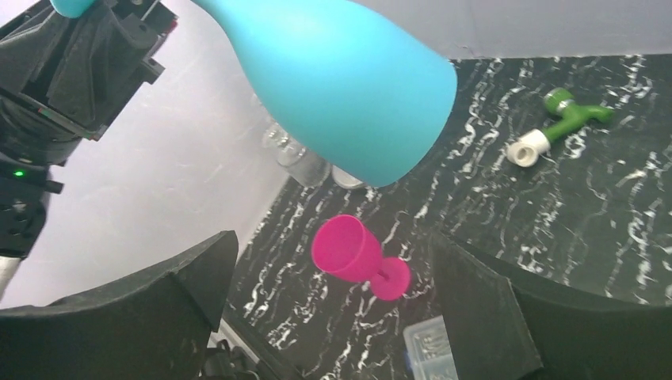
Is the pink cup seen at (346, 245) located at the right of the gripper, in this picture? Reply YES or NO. YES
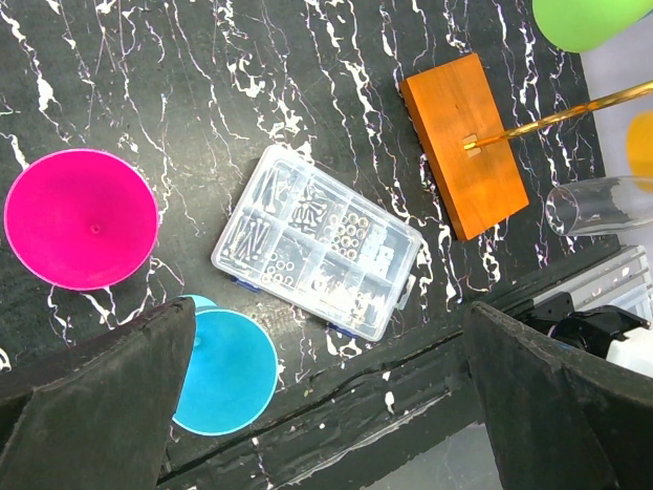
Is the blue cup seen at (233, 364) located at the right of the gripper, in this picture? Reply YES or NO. NO
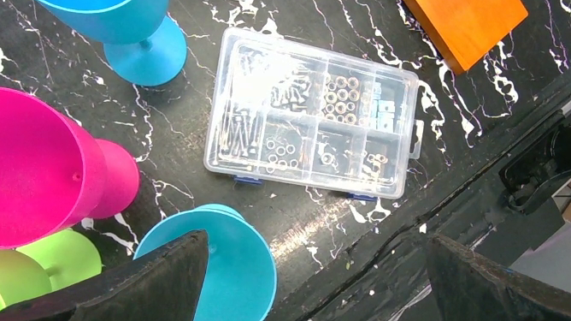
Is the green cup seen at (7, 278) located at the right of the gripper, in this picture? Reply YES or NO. NO
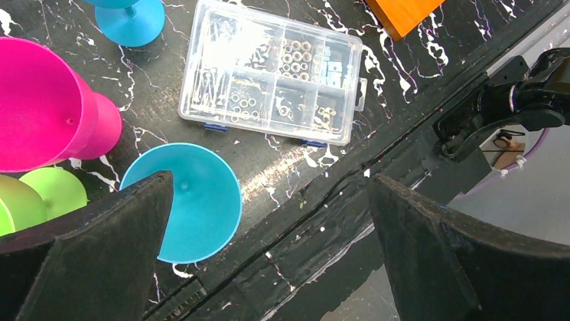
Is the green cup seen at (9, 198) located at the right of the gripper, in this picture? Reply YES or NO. NO
